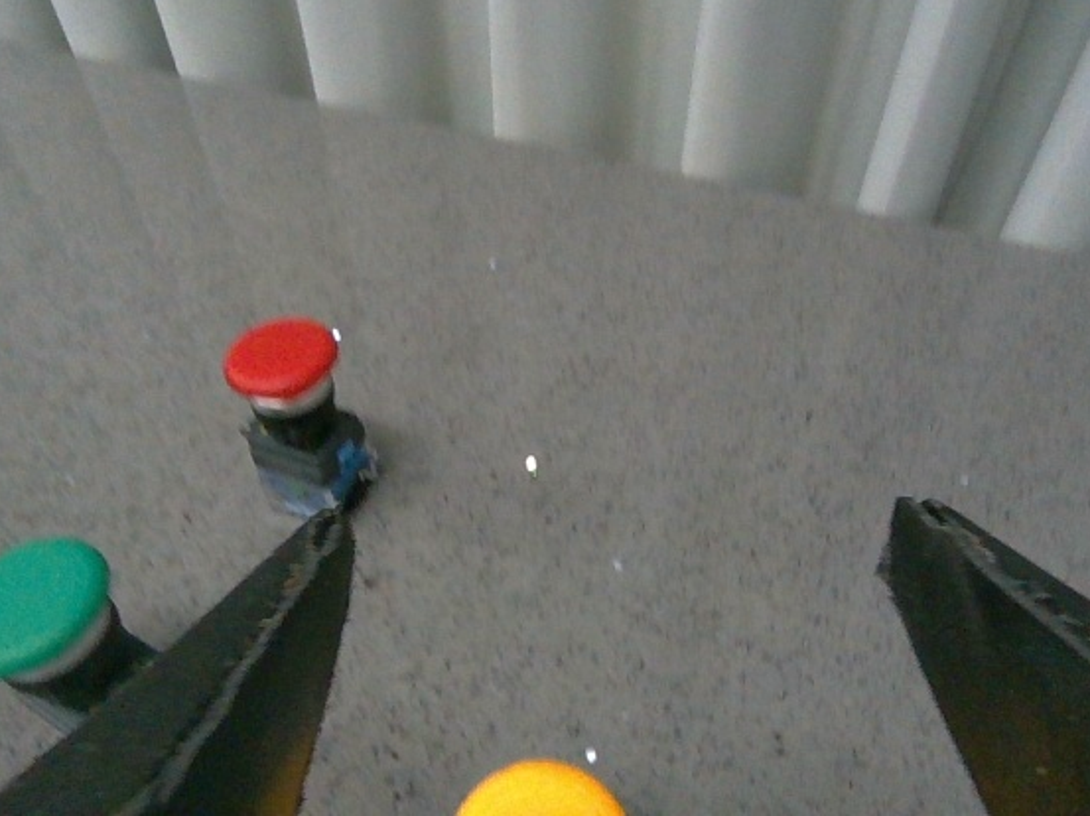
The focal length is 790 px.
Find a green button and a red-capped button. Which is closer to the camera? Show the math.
Green button: at (10, 619), depth ≈ 19.3 cm
Red-capped button: at (282, 357), depth ≈ 26.4 cm
Compare the depths: 19.3 < 26.4
Closer to the camera: green button
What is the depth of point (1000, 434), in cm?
33.4
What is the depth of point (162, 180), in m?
0.513
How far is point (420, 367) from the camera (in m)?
0.371
